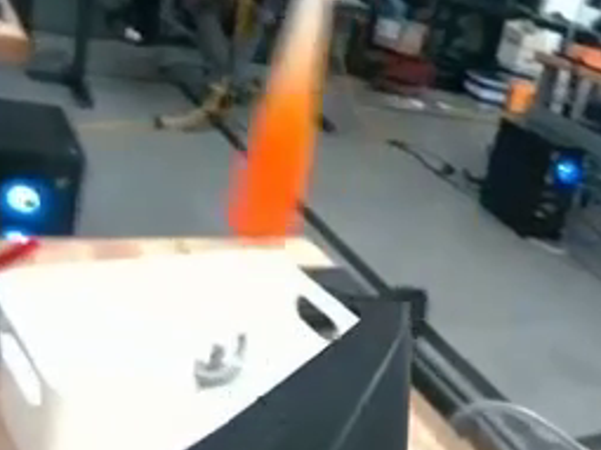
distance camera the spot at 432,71 About 5.27 m
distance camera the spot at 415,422 About 0.56 m
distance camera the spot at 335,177 About 3.91 m
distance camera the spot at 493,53 About 5.23 m
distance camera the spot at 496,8 About 5.10 m
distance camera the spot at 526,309 About 2.83 m
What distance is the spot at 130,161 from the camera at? About 3.54 m
